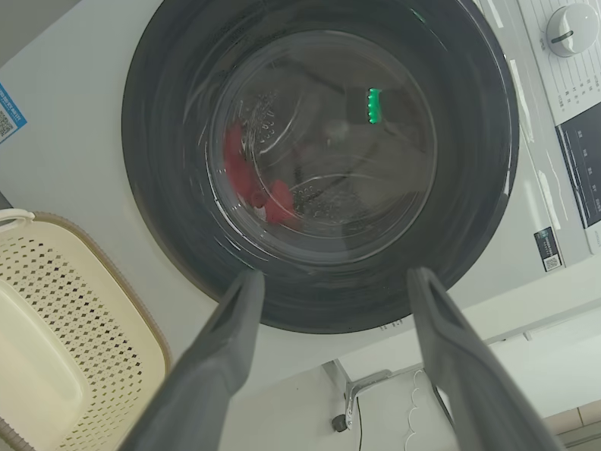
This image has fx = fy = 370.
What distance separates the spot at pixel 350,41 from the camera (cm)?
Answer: 42.9 cm or so.
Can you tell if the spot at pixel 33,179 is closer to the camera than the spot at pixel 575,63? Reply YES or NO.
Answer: NO.
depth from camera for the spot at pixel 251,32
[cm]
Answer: Around 42.5 cm.
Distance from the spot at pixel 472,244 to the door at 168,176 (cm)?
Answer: Around 37.5 cm.
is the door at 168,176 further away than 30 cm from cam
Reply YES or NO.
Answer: YES.
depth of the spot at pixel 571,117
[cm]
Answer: About 38.8 cm.
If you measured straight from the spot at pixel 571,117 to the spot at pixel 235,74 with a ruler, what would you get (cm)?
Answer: Roughly 39.1 cm.
